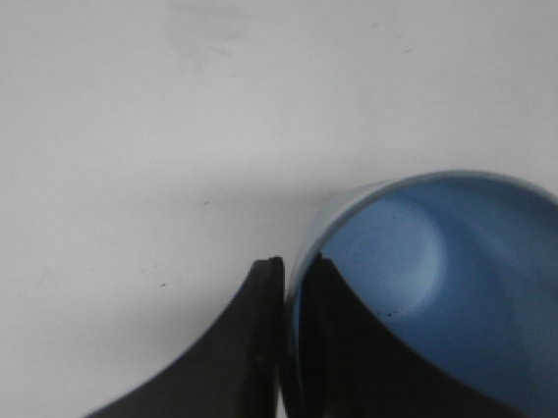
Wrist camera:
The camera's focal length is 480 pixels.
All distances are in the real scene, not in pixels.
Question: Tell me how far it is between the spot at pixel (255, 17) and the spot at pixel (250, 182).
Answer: My estimate is 0.082 m.

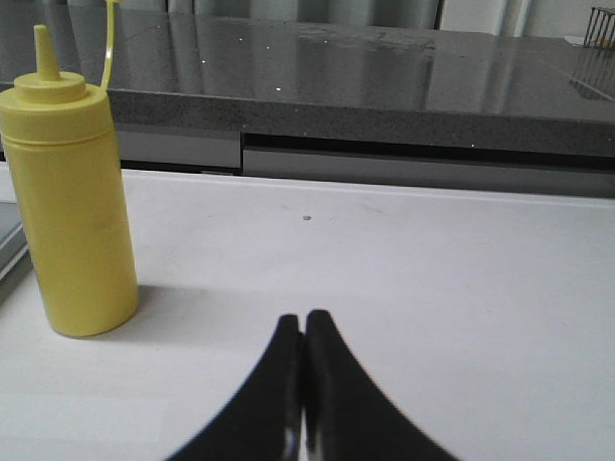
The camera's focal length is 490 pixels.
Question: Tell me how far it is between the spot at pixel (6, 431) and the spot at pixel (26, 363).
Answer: My estimate is 0.053 m.

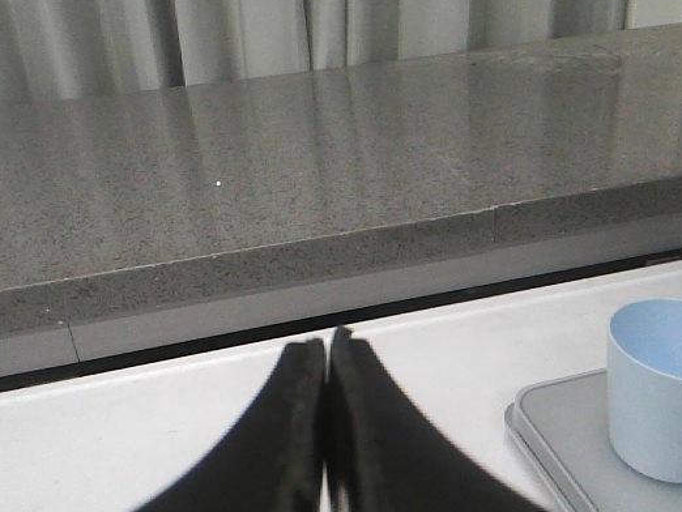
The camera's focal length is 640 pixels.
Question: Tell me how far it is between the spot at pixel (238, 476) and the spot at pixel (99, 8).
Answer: My estimate is 1.098 m.

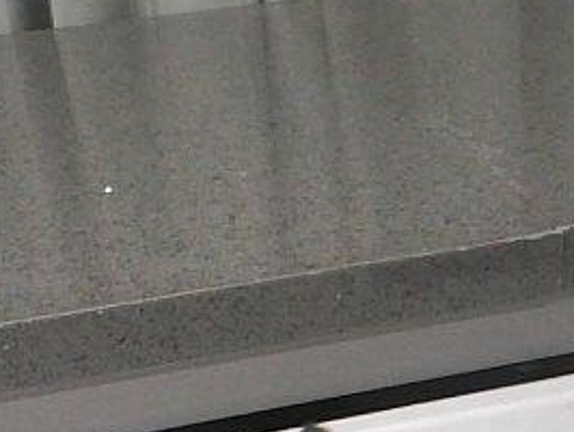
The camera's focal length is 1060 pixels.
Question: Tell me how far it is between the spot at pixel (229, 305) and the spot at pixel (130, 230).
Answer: My estimate is 0.100 m.

